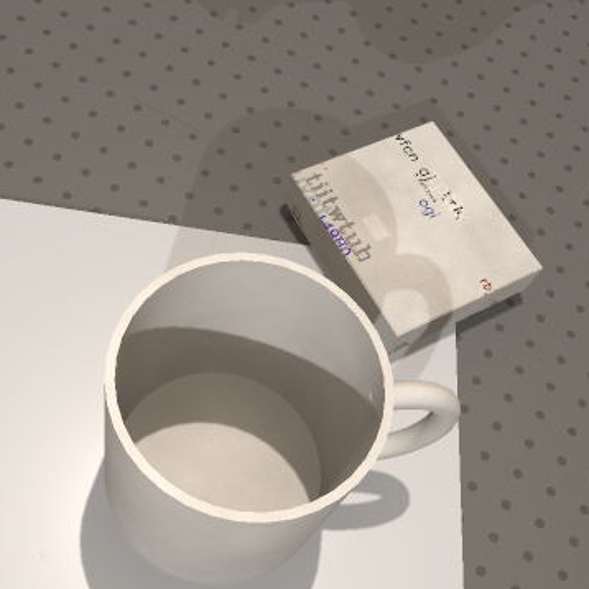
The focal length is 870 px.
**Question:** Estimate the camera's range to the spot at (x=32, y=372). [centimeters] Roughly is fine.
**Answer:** 36

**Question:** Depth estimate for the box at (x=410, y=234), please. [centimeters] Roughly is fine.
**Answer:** 40

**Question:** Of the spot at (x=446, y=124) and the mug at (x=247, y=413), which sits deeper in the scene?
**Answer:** spot at (x=446, y=124)

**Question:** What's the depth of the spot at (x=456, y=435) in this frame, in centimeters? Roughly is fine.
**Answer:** 38

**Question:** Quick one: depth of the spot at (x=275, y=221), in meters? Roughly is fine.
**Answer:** 0.42

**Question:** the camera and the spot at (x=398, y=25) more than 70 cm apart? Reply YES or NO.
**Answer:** NO

